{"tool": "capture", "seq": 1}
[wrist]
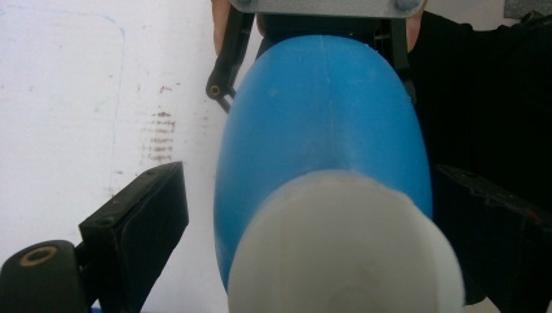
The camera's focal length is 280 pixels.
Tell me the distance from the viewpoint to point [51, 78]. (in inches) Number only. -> 14
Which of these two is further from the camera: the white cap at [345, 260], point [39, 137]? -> point [39, 137]
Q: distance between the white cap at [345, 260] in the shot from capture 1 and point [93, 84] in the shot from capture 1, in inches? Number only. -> 17
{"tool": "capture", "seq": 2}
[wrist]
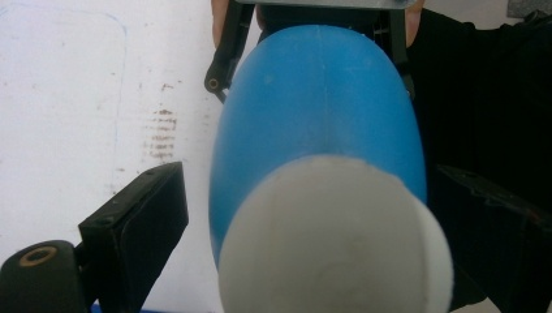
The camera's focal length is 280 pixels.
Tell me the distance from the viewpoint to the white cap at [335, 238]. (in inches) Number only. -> 2
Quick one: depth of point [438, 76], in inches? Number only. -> 17
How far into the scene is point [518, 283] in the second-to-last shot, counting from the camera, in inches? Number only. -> 3
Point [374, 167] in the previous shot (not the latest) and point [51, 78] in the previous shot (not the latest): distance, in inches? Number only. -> 17
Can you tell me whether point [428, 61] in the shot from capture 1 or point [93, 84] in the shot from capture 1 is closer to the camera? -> point [93, 84] in the shot from capture 1
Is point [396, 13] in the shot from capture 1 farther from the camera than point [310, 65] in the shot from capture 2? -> yes
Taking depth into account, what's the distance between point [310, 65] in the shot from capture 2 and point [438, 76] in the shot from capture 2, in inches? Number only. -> 17
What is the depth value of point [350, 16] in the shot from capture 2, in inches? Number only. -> 4
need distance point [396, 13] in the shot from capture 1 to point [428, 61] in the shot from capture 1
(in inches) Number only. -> 15
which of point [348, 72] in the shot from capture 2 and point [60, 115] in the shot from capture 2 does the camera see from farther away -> point [60, 115] in the shot from capture 2
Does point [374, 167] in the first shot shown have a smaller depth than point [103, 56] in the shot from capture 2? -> yes
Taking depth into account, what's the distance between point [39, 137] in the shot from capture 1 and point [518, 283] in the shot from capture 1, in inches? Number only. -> 19
